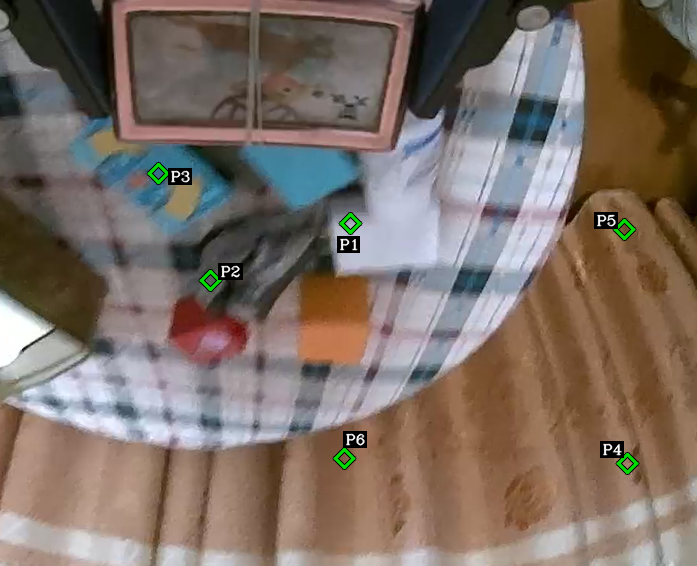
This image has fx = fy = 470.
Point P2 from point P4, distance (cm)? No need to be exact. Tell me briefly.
63 cm or so.
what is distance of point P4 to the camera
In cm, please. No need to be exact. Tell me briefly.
Looks like 54 cm.
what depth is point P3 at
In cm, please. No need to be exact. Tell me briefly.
Roughly 17 cm.
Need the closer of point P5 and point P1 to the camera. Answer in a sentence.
Point P1 is in front.
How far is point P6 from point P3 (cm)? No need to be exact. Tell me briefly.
roughly 50 cm
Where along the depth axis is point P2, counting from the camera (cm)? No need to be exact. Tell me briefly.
22 cm from the camera.
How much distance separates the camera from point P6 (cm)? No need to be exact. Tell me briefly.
Somewhere near 58 cm.
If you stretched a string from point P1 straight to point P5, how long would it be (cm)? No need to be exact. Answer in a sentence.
I'd say 90 cm.
